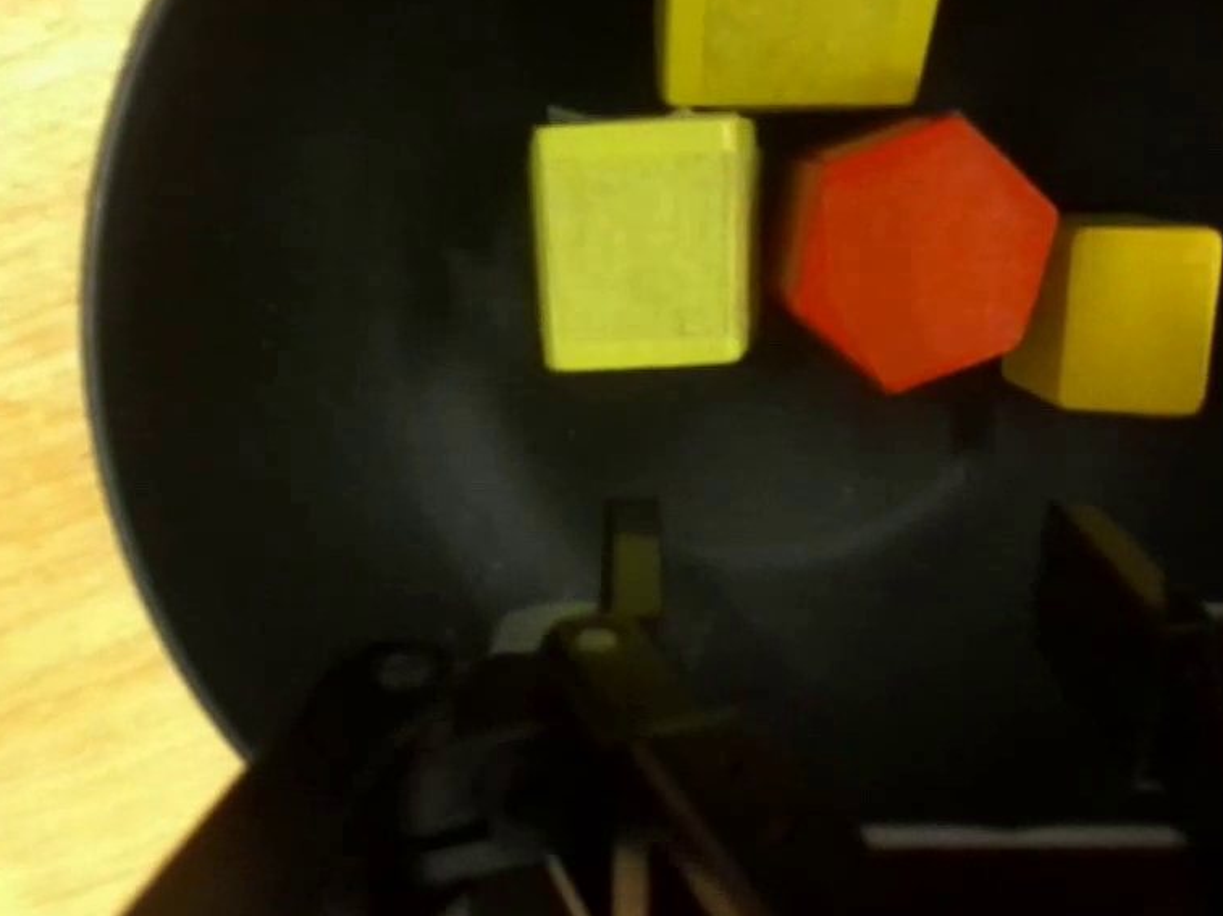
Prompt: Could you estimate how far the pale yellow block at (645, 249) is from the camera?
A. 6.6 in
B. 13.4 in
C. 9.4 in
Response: A

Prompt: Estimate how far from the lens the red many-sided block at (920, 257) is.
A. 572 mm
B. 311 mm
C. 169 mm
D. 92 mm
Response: C

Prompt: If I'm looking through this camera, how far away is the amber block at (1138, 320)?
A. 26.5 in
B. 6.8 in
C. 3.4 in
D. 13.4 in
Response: B

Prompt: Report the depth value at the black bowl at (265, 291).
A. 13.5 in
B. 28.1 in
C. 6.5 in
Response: C

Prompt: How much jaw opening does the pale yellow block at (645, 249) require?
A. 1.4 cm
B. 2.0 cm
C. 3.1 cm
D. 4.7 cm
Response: C

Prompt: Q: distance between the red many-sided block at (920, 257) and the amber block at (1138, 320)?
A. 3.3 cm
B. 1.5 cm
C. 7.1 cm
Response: A

